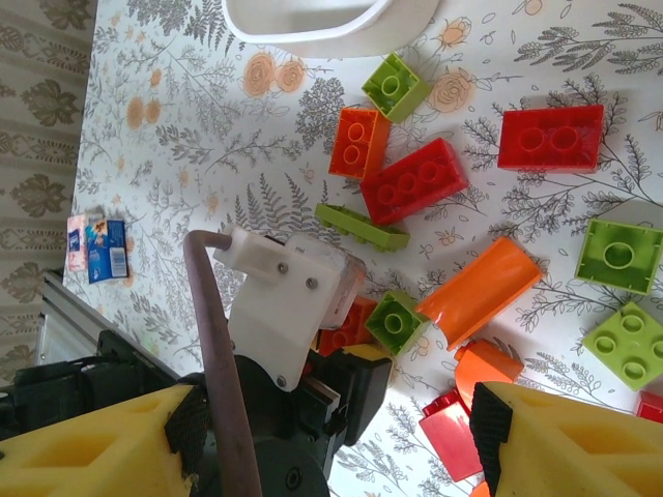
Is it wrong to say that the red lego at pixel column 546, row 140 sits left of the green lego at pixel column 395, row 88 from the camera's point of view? yes
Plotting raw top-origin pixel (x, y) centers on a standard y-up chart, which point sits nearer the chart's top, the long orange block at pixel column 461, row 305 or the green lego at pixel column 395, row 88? the long orange block
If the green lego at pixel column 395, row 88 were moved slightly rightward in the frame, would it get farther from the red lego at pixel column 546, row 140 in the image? no
